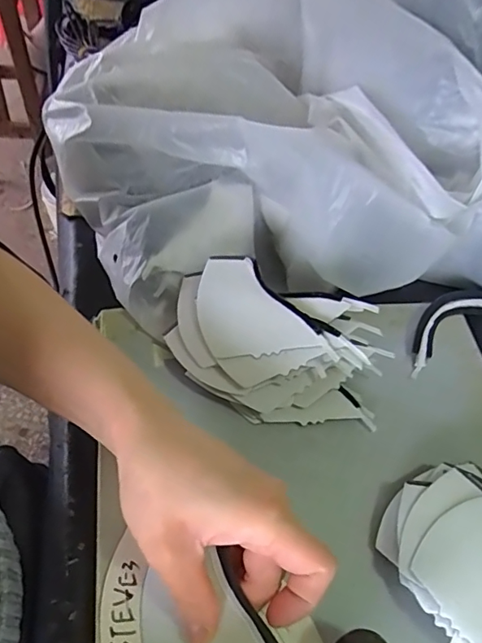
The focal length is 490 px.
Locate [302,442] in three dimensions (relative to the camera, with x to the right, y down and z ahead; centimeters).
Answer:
(4.2, 8.4, 32.1)

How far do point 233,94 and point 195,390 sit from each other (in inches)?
8.84

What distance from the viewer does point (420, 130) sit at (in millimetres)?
389

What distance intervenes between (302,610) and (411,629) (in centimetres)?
8.3

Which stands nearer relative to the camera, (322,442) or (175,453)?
(175,453)

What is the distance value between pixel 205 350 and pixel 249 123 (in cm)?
14.5

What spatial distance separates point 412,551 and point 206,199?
0.276m

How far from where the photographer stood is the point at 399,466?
0.314 metres

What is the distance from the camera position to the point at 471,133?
370mm

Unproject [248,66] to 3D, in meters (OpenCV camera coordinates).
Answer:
(0.006, -0.180, 0.412)

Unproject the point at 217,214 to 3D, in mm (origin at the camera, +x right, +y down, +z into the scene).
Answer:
(-17, -72, 385)

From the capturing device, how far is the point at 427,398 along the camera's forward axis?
35.0 cm

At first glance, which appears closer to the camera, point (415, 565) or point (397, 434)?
point (415, 565)

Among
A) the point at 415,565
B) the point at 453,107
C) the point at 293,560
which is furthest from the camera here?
the point at 453,107

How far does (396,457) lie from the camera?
319mm

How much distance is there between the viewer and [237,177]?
39.6 cm

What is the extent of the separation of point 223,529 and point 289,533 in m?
0.030

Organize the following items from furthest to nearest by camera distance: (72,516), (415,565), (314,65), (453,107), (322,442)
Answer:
1. (314,65)
2. (453,107)
3. (322,442)
4. (72,516)
5. (415,565)

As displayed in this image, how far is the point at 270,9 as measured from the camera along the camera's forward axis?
17.02 inches

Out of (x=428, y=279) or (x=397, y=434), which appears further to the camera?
(x=428, y=279)

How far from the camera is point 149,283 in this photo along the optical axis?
0.356m

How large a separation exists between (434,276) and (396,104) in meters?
0.140

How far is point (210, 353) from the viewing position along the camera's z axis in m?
0.318
